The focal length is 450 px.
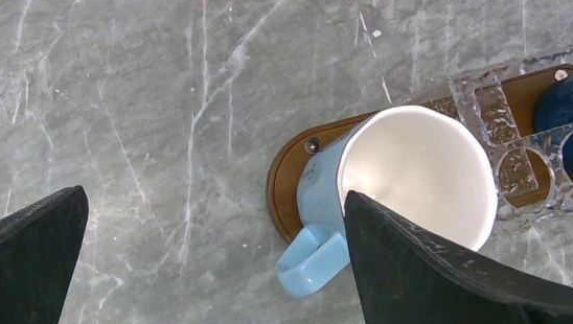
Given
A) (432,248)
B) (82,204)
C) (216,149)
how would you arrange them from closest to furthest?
(432,248) → (82,204) → (216,149)

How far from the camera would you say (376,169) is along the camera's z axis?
0.829ft

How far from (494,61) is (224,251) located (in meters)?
0.287

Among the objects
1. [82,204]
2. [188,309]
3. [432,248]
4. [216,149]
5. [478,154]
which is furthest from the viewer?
[216,149]

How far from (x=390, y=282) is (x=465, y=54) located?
0.348 metres

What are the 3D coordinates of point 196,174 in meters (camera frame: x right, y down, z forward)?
(-0.069, 0.009, 0.337)

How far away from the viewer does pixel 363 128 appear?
0.224 metres

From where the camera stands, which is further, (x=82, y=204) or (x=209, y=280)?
(x=209, y=280)

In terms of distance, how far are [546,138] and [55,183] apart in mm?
323

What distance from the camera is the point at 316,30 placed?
37.8 centimetres

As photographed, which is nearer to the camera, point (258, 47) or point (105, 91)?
point (105, 91)

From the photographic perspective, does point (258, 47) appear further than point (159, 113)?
Yes

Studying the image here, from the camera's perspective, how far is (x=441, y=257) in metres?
0.094

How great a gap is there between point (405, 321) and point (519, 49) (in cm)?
39.2

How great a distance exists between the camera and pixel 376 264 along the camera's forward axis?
0.396 feet

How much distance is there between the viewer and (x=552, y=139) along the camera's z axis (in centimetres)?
28.7

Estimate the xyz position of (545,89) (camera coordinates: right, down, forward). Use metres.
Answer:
(0.208, -0.059, 0.390)

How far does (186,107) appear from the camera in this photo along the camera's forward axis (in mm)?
342

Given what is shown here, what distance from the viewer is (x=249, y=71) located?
35.9 centimetres

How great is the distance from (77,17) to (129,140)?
106 mm

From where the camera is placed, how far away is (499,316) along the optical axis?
0.068m

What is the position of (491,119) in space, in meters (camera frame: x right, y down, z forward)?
(0.119, -0.025, 0.278)

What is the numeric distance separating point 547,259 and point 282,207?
234mm
